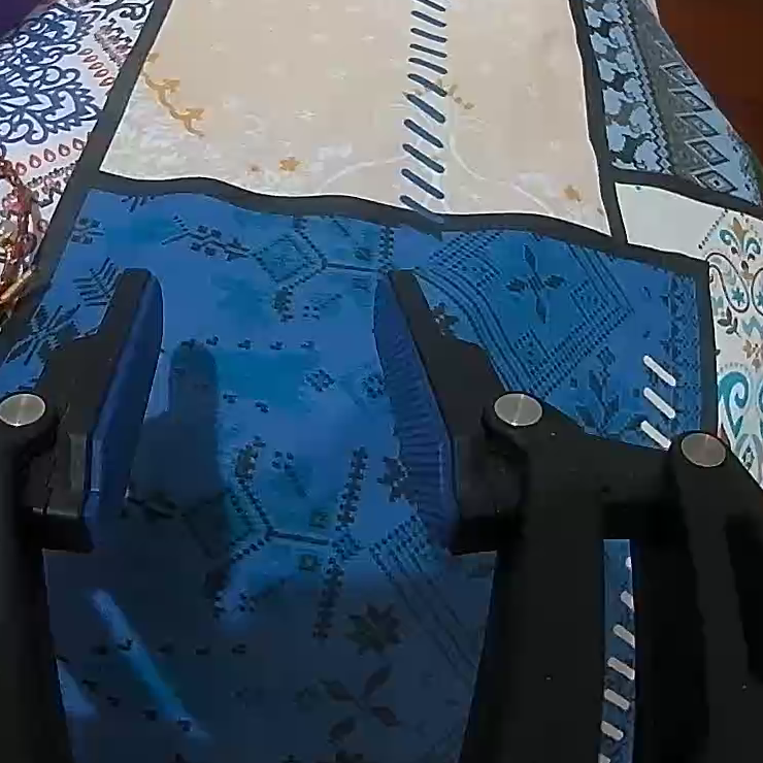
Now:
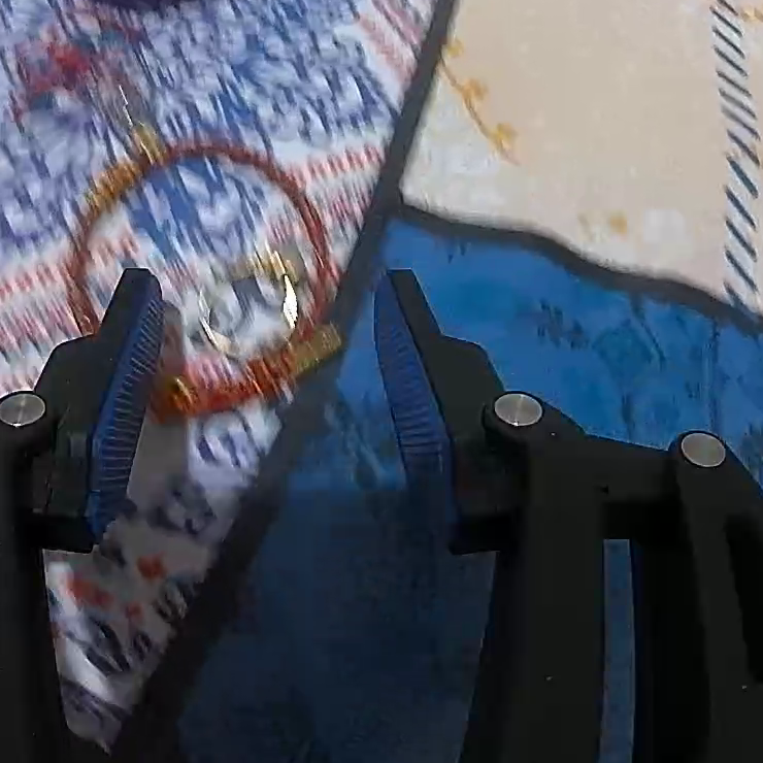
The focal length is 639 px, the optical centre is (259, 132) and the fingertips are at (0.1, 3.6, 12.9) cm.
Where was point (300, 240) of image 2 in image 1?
[20, 209]
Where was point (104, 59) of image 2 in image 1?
out of view
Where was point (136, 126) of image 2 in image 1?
out of view
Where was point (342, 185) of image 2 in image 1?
[53, 168]
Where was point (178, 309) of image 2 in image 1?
out of view
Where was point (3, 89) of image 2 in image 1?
out of view
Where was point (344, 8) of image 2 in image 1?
[71, 46]
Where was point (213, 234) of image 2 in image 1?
out of view
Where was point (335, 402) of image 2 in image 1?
[38, 314]
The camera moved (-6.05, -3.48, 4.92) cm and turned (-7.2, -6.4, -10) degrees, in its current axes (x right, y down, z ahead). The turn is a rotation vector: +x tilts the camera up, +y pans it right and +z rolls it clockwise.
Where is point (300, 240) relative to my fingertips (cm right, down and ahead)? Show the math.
In image 1: (20, 209)
Lens distortion: too large to triangulate
Depth by eye ≈ 13.8 cm
Right of the camera = (x − centre x) × depth / focal length = (300 − 259) × 13.8 / 639 = 0.9 cm
Down from the camera = (y − centre y) × depth / focal length = (240 − 132) × 13.8 / 639 = 2.3 cm
Offset = (right, down, depth) − fingertips = (0.9, 2.3, 13.8) − (0.1, 3.6, 12.9) = (0.8, -1.3, 0.9) cm
If I closed now, would that point be between the fingertips? maybe
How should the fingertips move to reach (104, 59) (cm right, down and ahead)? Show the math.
In image 1: out of view, so can't triangulate
Depth by eye ≈ 17.3 cm
Right of the camera = (x − centre x) × depth / focal length = (104 − 259) × 17.3 / 639 = -4.2 cm
Down from the camera = (y − centre y) × depth / focal length = (59 − 132) × 17.3 / 639 = -2.0 cm
Offset = (right, down, depth) − fingertips = (-4.2, -2.0, 17.3) − (0.1, 3.6, 12.9) = (-4.3, -5.6, 4.4) cm
If I closed now, would that point be between the fingertips? no
